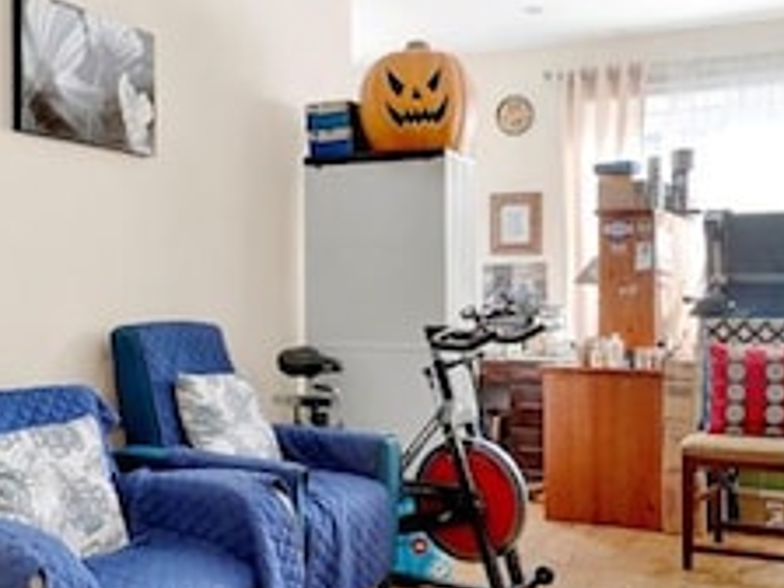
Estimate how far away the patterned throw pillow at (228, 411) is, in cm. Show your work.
Opposite edges: (179, 423), (272, 424)
Physical span ≈ 31.3 cm
Span in the image = √((272 − 179)² + (424 − 423)²) = 93 px
Focal length ≈ 940 px
Depth = focal length × physical span ÷ span in the image = 940 × 31.3 ÷ 93 = 316.4 cm
